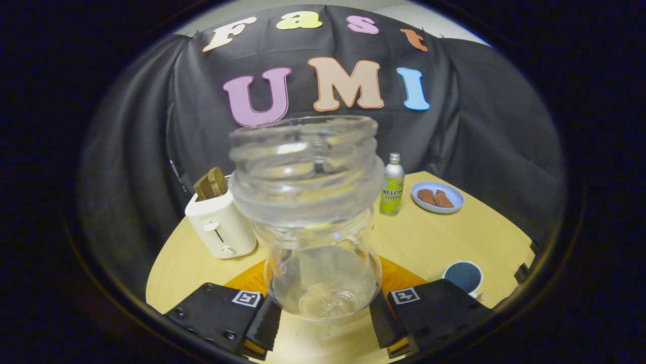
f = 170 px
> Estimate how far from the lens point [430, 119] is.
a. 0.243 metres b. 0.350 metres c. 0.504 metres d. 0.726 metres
d.
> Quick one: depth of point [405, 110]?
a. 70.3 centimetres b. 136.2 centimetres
a.
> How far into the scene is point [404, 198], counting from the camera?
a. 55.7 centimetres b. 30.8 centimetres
a.
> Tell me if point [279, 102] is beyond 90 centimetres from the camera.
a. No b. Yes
a.
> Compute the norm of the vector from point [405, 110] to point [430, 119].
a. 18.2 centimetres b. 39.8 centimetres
a.
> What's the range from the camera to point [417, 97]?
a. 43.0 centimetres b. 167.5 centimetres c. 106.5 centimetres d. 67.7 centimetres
d.
